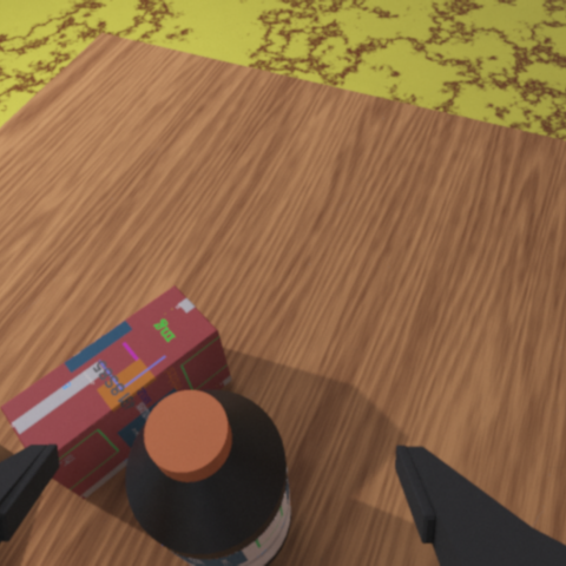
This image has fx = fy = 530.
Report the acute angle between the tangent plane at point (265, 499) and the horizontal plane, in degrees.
54 degrees.

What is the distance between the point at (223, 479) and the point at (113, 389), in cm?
11cm.

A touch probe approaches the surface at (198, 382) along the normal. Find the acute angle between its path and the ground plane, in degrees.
0 degrees.

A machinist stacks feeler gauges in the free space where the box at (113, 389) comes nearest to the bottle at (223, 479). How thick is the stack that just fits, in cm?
3cm.

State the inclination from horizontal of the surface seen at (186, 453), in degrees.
0 degrees.

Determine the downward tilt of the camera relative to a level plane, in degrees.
56 degrees.

